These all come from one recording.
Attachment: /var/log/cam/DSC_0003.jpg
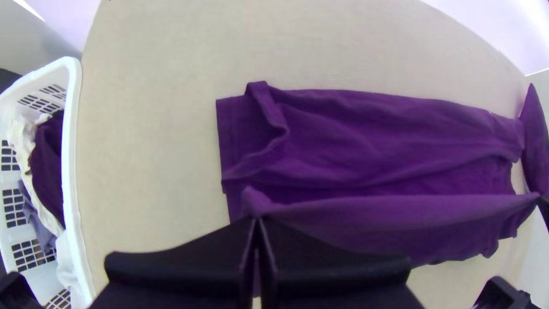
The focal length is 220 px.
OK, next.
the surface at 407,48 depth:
25 centimetres
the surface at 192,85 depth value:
23 centimetres
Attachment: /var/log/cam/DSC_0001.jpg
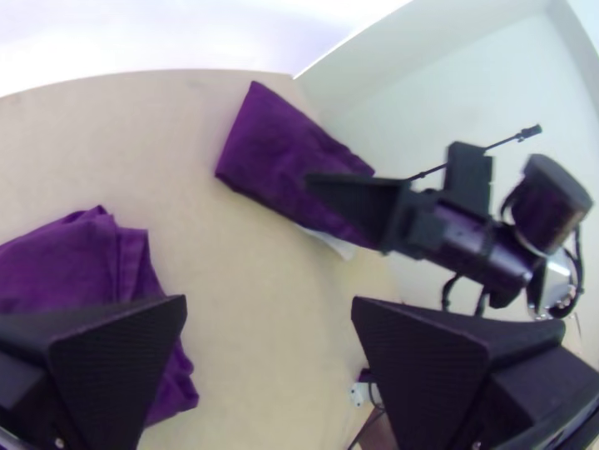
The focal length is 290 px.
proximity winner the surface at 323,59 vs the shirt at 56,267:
the shirt at 56,267
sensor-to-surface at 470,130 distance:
146 centimetres
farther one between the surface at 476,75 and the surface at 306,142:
the surface at 476,75
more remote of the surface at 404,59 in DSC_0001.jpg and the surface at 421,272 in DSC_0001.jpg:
the surface at 421,272 in DSC_0001.jpg
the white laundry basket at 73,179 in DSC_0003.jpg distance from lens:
20 centimetres
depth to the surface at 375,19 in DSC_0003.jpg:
25 centimetres
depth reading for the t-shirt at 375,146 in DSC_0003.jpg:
22 centimetres
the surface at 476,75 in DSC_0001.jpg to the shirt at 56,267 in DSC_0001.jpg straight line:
195 centimetres
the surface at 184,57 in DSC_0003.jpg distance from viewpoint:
23 centimetres
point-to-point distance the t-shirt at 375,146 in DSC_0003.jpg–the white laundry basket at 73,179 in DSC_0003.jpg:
37 centimetres
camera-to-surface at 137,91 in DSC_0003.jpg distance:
22 centimetres
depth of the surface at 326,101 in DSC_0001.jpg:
144 centimetres
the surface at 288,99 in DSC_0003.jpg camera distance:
21 centimetres
